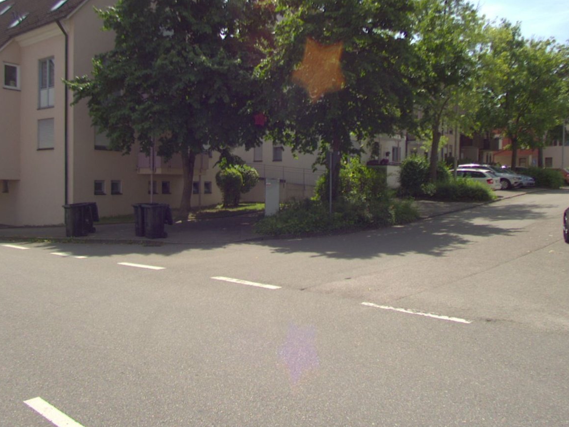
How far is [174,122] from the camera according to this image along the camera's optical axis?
16.8 meters

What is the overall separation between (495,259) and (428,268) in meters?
2.03

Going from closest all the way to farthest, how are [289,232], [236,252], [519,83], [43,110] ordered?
[236,252]
[289,232]
[43,110]
[519,83]

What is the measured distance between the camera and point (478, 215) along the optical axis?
67.4 ft

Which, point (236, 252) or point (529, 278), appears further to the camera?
point (236, 252)

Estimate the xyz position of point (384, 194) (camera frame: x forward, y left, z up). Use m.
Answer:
(20.09, -3.96, 0.76)

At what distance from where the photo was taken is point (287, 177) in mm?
33294

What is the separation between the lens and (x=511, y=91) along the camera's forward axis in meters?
36.4

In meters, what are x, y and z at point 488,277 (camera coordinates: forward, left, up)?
(8.94, -3.55, -1.08)

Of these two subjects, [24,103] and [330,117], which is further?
[24,103]

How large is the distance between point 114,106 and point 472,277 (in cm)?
1415

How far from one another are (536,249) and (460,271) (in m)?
3.54

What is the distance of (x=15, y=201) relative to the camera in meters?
23.3

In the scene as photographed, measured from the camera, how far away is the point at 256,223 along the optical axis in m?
18.8

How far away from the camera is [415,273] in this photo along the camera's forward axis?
30.8 ft

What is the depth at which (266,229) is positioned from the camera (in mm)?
15690

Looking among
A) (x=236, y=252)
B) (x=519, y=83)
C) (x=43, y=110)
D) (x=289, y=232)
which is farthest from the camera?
(x=519, y=83)

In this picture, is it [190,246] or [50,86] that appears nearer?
[190,246]

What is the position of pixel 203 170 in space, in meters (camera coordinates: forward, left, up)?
(24.43, 4.09, 2.11)

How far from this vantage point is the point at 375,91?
1780 centimetres

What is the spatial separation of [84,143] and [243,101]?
306 inches

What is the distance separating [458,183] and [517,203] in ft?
9.60

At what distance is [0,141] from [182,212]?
31.1 feet
